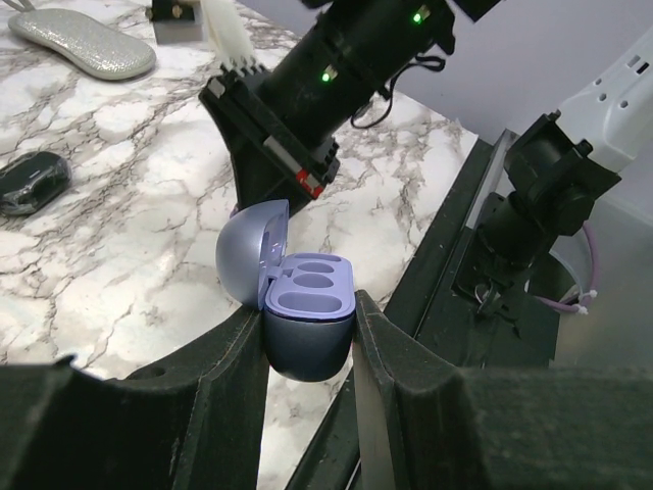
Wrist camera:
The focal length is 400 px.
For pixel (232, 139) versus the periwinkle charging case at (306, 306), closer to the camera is the periwinkle charging case at (306, 306).
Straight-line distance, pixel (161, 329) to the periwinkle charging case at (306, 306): 0.204 m.
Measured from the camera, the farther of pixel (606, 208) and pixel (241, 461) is pixel (606, 208).
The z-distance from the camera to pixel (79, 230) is 0.314 m.
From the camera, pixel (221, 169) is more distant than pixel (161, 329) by 0.125 m.
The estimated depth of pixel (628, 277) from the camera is 0.502 m.
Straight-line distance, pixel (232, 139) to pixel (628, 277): 0.514 m.
